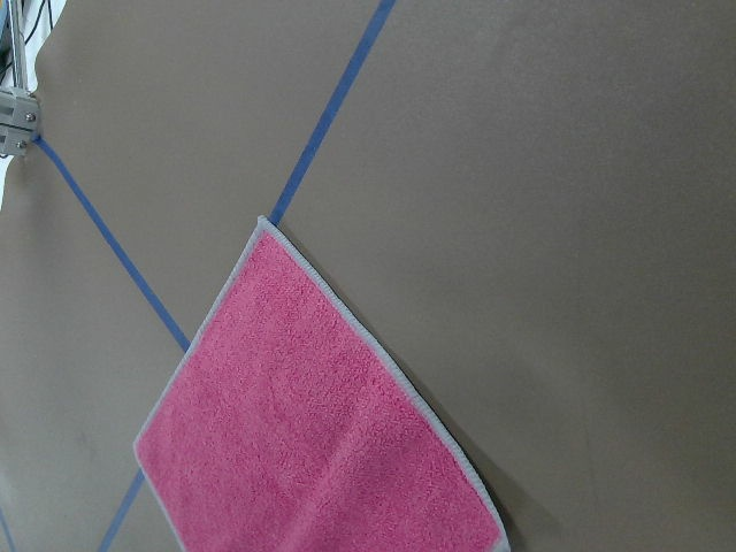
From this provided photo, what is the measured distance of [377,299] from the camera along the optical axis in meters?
0.303

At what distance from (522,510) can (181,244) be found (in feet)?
1.010

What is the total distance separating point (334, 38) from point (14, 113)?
41.7cm

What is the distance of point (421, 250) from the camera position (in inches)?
11.27

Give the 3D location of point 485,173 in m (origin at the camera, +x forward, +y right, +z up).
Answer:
(0.265, 0.059, 0.050)

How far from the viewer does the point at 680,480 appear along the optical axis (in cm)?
21.2

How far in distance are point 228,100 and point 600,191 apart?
10.69 inches

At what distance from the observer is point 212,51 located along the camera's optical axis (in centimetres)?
40.0

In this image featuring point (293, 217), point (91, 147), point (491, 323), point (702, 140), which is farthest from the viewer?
point (91, 147)

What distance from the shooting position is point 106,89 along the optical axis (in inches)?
19.44

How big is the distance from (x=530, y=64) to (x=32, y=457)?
0.619 m

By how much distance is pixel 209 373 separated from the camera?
1.272 ft

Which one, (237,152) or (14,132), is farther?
(14,132)

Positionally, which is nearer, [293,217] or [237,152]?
[293,217]

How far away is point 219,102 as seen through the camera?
1.291 feet

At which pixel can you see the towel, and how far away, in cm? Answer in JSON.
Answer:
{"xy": [311, 424], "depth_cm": 32.5}

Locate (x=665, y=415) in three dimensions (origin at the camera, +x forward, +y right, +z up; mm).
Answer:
(216, 121, -58)

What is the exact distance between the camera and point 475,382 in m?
0.266
